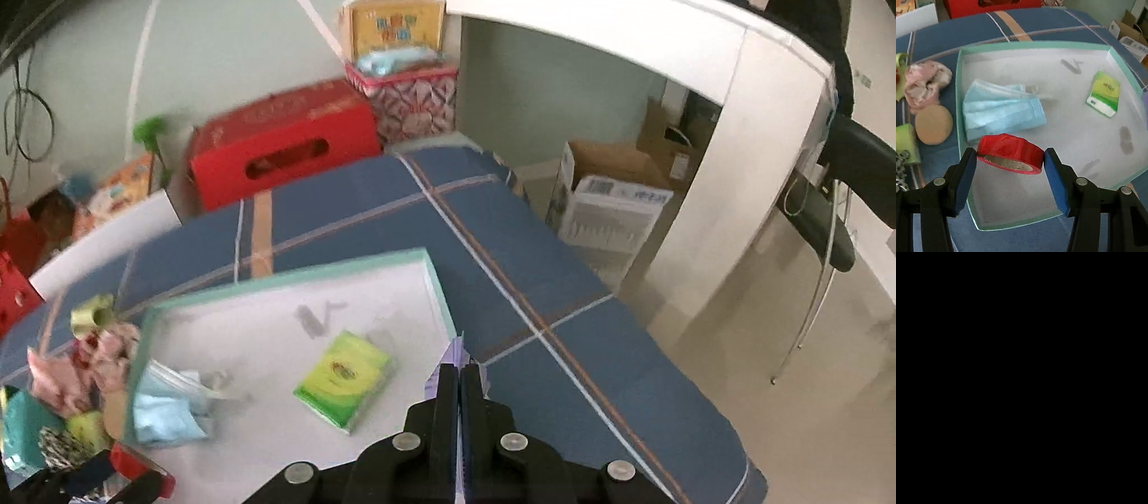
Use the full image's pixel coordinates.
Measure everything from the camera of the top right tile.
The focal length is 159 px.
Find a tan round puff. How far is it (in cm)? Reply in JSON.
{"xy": [933, 125], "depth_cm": 17.2}
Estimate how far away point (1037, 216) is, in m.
0.14
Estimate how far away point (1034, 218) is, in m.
0.13
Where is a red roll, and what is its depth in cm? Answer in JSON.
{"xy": [1006, 146], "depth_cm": 10.7}
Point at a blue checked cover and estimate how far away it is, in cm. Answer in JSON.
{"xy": [1035, 21], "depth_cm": 33.5}
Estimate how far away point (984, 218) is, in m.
0.14
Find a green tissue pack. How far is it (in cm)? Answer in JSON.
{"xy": [1104, 93], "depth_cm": 19.5}
